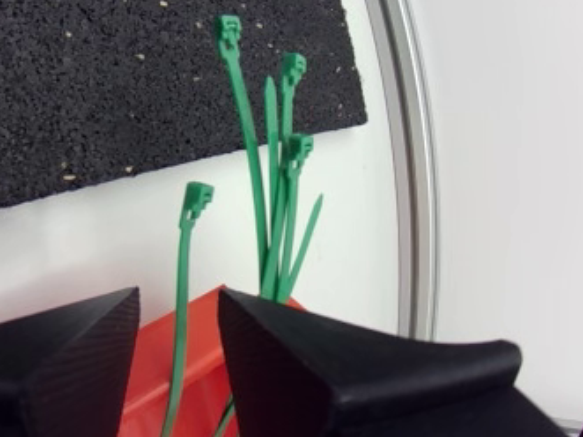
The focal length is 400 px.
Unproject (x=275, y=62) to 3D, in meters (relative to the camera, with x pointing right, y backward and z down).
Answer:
(-0.007, -0.238, -0.097)

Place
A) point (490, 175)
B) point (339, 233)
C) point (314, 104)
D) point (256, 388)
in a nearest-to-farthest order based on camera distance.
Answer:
point (256, 388)
point (314, 104)
point (339, 233)
point (490, 175)

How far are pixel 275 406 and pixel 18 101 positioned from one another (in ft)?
0.457

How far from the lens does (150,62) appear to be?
168 millimetres

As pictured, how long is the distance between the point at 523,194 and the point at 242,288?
317 millimetres

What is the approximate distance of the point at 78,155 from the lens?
145 millimetres

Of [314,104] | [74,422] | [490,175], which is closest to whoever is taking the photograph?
[74,422]

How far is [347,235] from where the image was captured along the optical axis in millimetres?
342

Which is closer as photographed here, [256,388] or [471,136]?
[256,388]

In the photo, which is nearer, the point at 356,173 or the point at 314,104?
the point at 314,104

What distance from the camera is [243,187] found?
9.36 inches

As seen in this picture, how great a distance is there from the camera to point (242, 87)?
0.421 feet

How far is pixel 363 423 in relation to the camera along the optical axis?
45 mm

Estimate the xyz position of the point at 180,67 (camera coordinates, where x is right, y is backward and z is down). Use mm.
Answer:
(-52, -182, -75)

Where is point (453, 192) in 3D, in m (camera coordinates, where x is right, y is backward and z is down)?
(0.185, -0.426, -0.025)

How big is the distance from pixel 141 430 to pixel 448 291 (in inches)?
15.12

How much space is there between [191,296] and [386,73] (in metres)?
0.302

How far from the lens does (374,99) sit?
37.7 centimetres

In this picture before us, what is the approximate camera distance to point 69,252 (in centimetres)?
15.5

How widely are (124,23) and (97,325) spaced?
148 mm

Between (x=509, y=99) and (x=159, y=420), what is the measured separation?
409 millimetres

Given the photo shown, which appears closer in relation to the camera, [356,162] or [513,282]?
[356,162]

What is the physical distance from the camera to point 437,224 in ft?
1.421
